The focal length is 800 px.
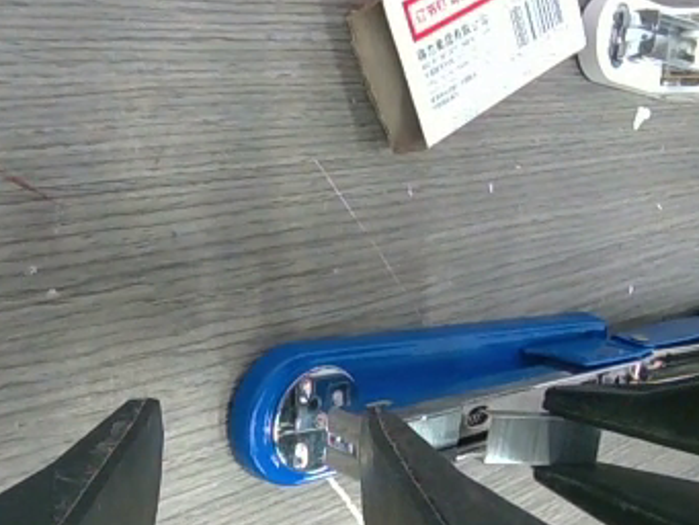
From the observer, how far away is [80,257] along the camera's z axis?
0.536 feet

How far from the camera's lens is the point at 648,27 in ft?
0.89

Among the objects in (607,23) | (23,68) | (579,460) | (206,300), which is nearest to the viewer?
(23,68)

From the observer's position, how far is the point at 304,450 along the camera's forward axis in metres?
0.20

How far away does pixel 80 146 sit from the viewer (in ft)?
0.53

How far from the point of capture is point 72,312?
16.4cm

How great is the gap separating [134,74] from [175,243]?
3.7 centimetres

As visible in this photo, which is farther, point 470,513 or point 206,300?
point 206,300

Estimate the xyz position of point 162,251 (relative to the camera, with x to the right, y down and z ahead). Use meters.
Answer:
(-0.042, -0.002, 0.177)

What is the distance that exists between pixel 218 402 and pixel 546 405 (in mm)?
84

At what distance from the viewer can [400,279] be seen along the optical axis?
229mm

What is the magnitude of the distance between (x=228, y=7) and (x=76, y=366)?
0.09 meters

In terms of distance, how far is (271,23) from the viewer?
188 mm

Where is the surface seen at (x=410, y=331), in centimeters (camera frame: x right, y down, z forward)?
(1.7, 2.0, 23.3)

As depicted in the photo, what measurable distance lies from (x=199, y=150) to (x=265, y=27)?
33 mm

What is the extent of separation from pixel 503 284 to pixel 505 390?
0.05 meters

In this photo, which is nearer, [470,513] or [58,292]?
[470,513]

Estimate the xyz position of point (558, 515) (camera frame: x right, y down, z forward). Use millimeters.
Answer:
(79, 96, 305)

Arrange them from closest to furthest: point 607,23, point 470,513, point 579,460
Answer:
point 470,513 < point 579,460 < point 607,23

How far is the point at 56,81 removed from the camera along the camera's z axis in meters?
0.16

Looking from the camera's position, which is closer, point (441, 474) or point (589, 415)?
point (441, 474)

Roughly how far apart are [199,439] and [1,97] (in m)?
0.09

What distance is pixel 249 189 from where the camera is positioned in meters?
0.19
